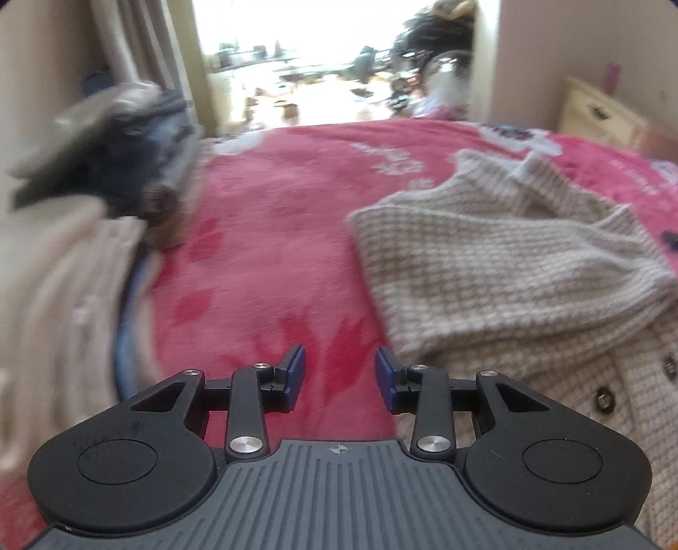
the cardigan at pixel (509, 271) depth: 0.27 metres.
